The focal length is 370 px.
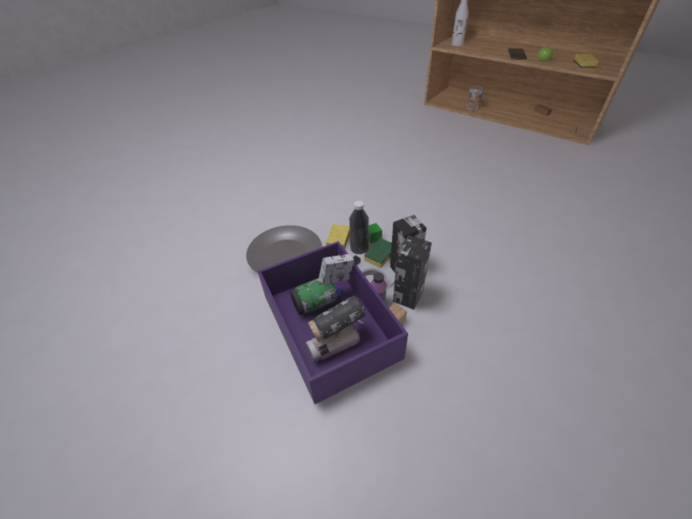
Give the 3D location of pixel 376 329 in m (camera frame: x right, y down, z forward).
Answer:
(0.087, 0.196, 1.030)

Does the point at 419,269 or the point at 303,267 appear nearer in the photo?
the point at 419,269

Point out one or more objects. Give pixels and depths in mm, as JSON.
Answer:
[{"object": "sponge", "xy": [379, 253], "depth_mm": 1209}, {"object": "jar", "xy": [312, 296], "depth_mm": 1028}, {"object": "plate", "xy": [280, 246], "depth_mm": 1286}]

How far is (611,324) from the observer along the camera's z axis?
1.016 meters

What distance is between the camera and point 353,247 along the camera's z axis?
1.236 m

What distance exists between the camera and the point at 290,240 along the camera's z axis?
1307mm

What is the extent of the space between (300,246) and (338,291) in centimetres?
31.2

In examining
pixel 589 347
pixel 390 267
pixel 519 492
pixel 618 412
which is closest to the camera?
pixel 519 492

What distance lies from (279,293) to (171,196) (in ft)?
2.476

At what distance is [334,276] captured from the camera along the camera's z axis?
3.387ft

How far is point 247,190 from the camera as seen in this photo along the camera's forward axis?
154.2 centimetres

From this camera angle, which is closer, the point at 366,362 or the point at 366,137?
the point at 366,362

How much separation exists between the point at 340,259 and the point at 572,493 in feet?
2.371

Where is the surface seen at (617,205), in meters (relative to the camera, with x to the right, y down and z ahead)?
(1.028, -0.205, 1.384)

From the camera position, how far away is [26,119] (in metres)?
2.140

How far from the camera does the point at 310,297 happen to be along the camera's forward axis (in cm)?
102.6

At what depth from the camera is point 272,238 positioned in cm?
130.8

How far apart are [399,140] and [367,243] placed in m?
0.804
